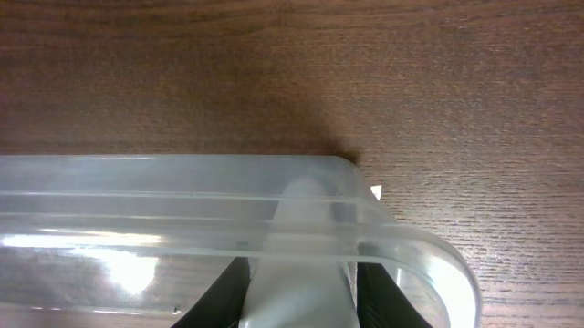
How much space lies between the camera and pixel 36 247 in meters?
0.194

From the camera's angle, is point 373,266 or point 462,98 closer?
point 373,266

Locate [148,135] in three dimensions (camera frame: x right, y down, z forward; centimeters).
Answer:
(-7.8, -1.5, 16.4)

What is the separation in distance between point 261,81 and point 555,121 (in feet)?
0.479

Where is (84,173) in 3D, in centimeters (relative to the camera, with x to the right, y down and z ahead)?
(-12.0, 0.6, 17.2)

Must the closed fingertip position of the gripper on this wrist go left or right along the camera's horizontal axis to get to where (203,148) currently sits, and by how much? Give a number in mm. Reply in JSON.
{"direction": "left", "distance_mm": 47}

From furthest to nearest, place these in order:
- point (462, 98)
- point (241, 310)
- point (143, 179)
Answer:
point (143, 179) → point (462, 98) → point (241, 310)

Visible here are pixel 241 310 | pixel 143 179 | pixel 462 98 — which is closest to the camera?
pixel 241 310

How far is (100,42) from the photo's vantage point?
0.151 meters

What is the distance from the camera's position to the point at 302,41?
5.62 inches

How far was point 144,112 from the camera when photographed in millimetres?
161

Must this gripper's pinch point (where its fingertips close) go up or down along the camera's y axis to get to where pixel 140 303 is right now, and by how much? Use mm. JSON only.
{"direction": "down", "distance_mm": 62}

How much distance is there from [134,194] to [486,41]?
0.198 m

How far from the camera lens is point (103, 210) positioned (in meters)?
0.173

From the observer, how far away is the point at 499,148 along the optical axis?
149 millimetres

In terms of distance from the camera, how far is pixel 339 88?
0.485 ft

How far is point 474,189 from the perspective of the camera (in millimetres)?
157

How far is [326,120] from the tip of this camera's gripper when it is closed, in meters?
0.084

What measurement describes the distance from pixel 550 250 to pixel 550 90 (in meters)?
0.089

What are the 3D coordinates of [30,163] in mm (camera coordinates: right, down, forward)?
(-155, 0, 176)

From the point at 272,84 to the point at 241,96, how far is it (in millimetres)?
17

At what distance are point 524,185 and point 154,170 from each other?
7.89 inches

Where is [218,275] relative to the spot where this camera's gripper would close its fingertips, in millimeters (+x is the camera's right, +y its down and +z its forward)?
(-45, 37, 93)

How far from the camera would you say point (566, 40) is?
133 millimetres

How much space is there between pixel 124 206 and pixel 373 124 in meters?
0.147

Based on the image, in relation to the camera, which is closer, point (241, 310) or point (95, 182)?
point (241, 310)

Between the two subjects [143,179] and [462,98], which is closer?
[462,98]
